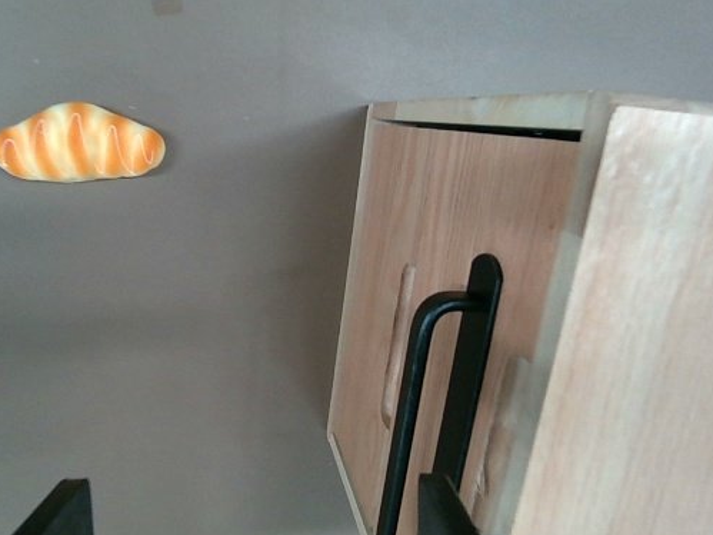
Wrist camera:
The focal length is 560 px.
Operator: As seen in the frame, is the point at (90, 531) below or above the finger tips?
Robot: below
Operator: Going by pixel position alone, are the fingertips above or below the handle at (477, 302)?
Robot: below
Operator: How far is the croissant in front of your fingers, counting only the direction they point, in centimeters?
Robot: 29.7
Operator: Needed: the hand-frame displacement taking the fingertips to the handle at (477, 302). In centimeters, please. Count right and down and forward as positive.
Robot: 10.4, -2.3, 11.5
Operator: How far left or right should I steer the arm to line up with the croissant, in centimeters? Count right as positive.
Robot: -16.2
